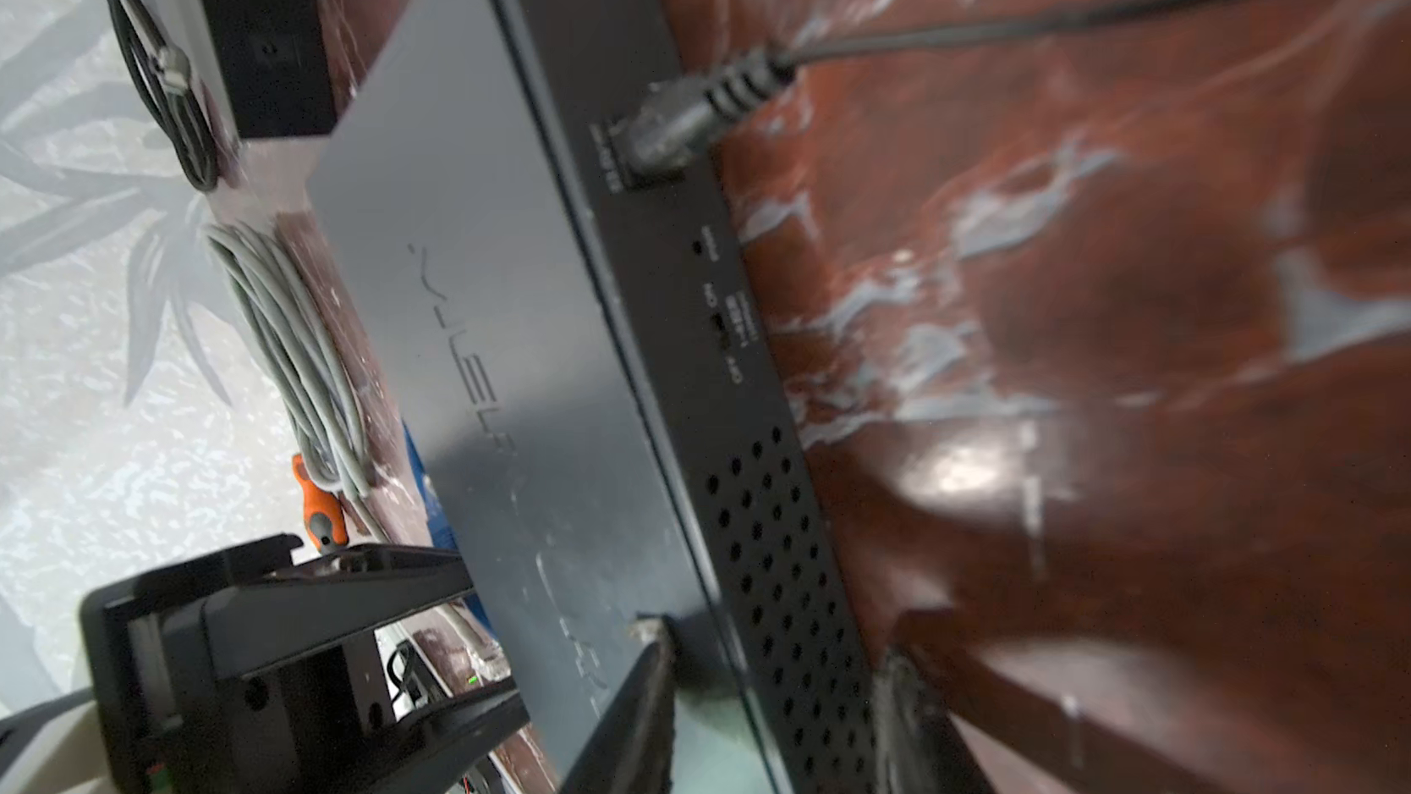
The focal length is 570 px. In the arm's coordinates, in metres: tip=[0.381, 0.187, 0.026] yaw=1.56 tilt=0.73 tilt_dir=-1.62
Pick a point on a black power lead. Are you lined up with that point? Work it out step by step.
Black power lead: pixel (748, 78)
Going straight down, the gripper lands at: (764, 669)
Error right in the image ≈ -0.006 m
Error up in the image ≈ 0.083 m
Image right, in the arm's axes = (cos(yaw), sin(yaw)) = (cos(1.56), sin(1.56)) = (0.011, 1.000)
Image up, in the arm's axes = (-sin(yaw), cos(yaw)) = (-1.000, 0.011)
Move = error right * image right + error up * image up = -0.006 * (0.011, 1.000) + 0.083 * (-1.000, 0.011) = (-0.083, -0.005) m
Target = tip + move = (0.381, 0.187) + (-0.083, -0.005) = (0.298, 0.182) m
Length of the move = sqrt((-0.083)^2 + (-0.005)^2) = 0.083 m
Lined up (within 0.02 m)? 0.083 >= 0.02, so no
